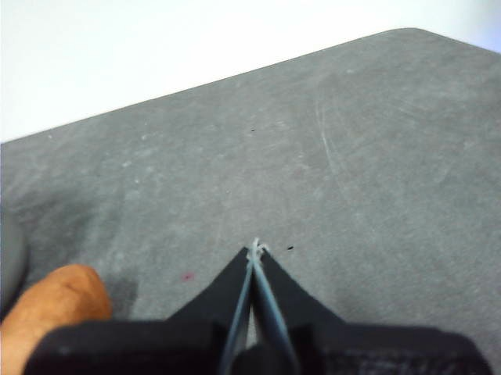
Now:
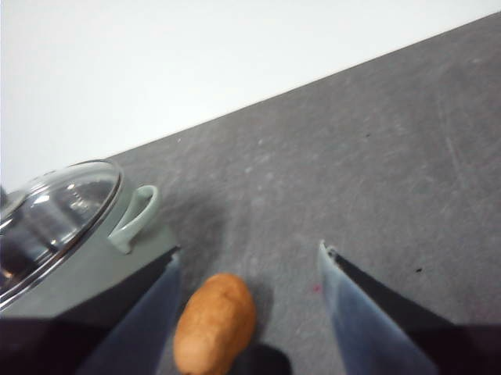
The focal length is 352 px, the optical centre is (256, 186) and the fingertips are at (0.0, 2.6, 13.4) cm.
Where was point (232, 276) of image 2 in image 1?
[81, 267]
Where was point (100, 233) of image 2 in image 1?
out of view
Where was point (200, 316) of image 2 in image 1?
[31, 311]
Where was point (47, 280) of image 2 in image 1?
out of view
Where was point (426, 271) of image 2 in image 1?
[297, 248]
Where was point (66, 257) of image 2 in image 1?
out of view
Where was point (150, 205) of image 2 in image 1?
out of view
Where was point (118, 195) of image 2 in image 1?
out of view
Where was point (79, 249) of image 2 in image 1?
out of view
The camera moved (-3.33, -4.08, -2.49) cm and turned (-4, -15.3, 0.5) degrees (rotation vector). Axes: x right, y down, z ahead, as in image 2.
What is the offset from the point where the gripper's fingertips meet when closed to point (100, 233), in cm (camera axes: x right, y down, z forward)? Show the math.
Same point in image 1: out of view, so can't triangulate
Estimated depth ≈ 30.6 cm
Right of the camera = (x - centre x) × depth / focal length = (100 - 256) × 30.6 / 352 = -13.6 cm
Down from the camera = (y - centre y) × depth / focal length = (233 - 186) × 30.6 / 352 = 4.1 cm
Offset = (right, down, depth) - fingertips = (-13.6, 4.1, 30.6) - (0.0, 2.6, 13.4) = (-13.6, 1.5, 17.2) cm
Is that point where the fingertips would close? no
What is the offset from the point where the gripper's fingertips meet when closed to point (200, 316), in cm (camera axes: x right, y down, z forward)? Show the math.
Same point in image 1: (31, 311)
Lens distortion: small
Corrected for the turn = (31, 311) rotated by (4, 15.3, -0.5) degrees = (150, 272)
Disparity in x = 150 - 200 = -50 px
Pixels from centre = 150 - 256 = -106 px
Depth = (focal length × move right - pixels from centre × move ahead) / disparity = (352 × (-3.33) - (-106) × (-2.49)) / (-50) = (-1172.16 - 263.94) / (-50) = -1436.1 / (-50) = 28.7 cm
Right of the camera = (x - centre x) × depth / focal length = (200 - 256) × 28.7 / 352 = -4.6 cm
Down from the camera = (y - centre y) × depth / focal length = (316 - 186) × 28.7 / 352 = 10.6 cm
Offset = (right, down, depth) - fingertips = (-4.6, 10.6, 28.7) - (0.0, 2.6, 13.4) = (-4.6, 8.0, 15.3) cm
Is that point where the fingertips would close? no
